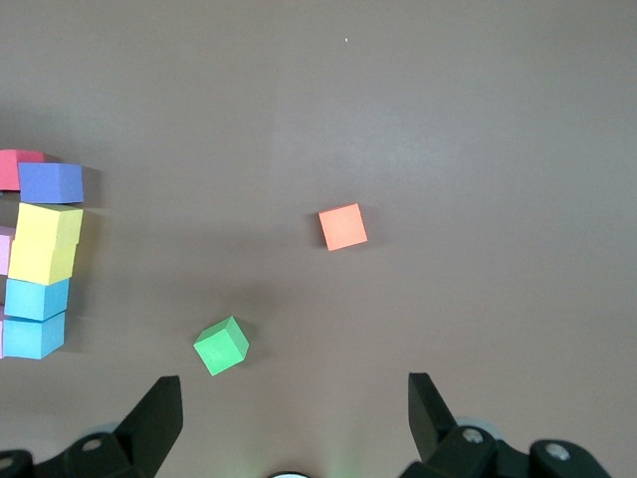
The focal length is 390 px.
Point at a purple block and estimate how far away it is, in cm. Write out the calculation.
Position in the image: (50, 183)
Edges: (50, 163), (50, 203)
Apparent size = 203 − 163 = 40 px
Real size ≈ 6.0 cm
Depth = focal length × real size ÷ apparent size = 390 × 6.0 ÷ 40 = 58.5 cm
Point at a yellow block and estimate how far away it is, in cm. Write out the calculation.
Position in the image: (50, 226)
Edges: (45, 247), (51, 205)
Apparent size = √((51 − 45)² + (247 − 205)²) = 42 px
Real size ≈ 6.4 cm
Depth = focal length × real size ÷ apparent size = 390 × 6.4 ÷ 42 = 59.4 cm
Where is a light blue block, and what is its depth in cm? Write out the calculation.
Position in the image: (32, 301)
Edges: (37, 284), (37, 320)
Apparent size = 320 − 284 = 36 px
Real size ≈ 5.9 cm
Depth = focal length × real size ÷ apparent size = 390 × 5.9 ÷ 36 = 63.9 cm
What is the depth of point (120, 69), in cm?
60.9
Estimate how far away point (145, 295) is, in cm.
66.4
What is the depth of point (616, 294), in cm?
68.1
